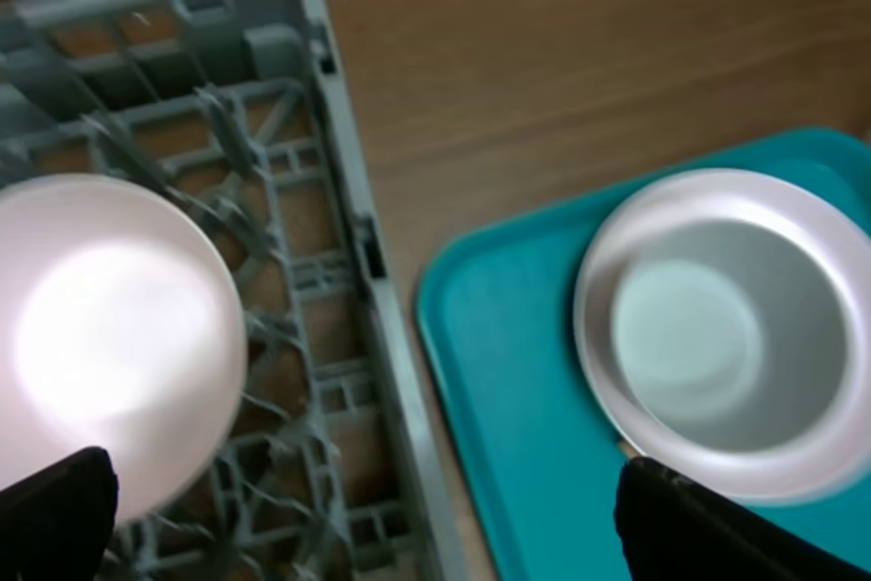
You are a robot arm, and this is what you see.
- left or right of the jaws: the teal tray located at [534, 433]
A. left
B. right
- B. right
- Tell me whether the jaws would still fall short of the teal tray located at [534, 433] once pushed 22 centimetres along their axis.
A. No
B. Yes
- A. No
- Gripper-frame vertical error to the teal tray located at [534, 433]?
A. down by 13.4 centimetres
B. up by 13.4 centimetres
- A. down by 13.4 centimetres
